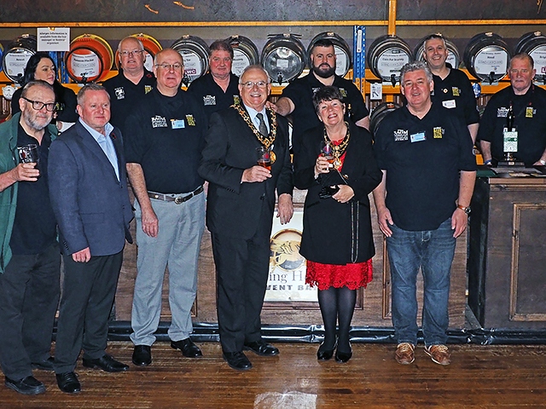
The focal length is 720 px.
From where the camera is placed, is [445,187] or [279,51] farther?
[279,51]

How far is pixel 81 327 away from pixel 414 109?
7.01 ft

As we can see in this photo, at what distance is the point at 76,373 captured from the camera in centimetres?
395

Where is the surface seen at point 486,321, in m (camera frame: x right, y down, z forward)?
(1.32, 0.72, 4.43)

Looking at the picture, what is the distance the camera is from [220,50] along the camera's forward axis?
445 centimetres

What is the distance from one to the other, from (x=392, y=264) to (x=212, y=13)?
12.8 feet

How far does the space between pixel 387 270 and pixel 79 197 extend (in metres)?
1.95

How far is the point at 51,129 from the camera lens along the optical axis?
12.6ft

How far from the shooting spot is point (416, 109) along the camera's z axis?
393cm

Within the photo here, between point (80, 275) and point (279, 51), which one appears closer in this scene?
point (80, 275)

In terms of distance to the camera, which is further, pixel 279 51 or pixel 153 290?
pixel 279 51

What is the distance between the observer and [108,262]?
3773 millimetres

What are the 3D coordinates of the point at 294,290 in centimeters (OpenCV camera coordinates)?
(14, 54, 452)

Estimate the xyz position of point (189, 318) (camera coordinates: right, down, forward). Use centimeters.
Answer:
(-49, 67, 422)

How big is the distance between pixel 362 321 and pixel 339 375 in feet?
2.11

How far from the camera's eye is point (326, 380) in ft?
12.6

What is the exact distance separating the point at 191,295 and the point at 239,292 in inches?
13.9

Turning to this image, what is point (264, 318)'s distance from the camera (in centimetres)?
454

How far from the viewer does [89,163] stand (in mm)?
3592

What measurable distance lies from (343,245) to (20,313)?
1.72 meters

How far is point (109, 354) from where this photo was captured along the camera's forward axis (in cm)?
425
